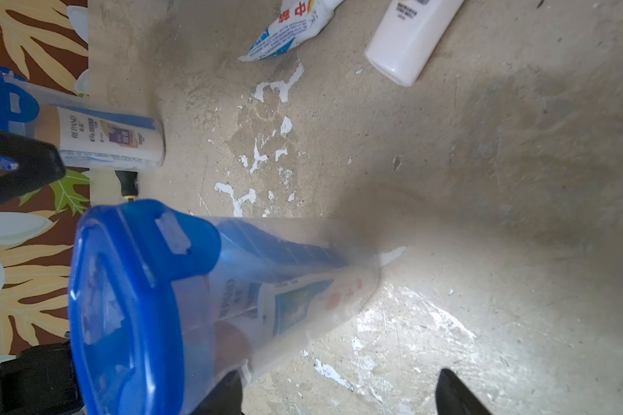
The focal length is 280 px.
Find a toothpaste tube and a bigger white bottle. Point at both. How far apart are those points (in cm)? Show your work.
Toothpaste tube: pixel (301, 21), depth ≈ 21.4 cm
Bigger white bottle: pixel (424, 6), depth ≈ 14.7 cm
Gap across the image ≈ 8.4 cm
Depth gap = 21.4 - 14.7 = 6.7 cm
Straight-line distance = √(gap across the image² + depth gap²) = √(8.4² + 6.7²) = 10.7 cm
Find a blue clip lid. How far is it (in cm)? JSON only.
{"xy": [143, 246], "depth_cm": 8.6}
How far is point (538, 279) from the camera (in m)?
0.145
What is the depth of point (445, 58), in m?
0.167
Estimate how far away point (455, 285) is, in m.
0.168
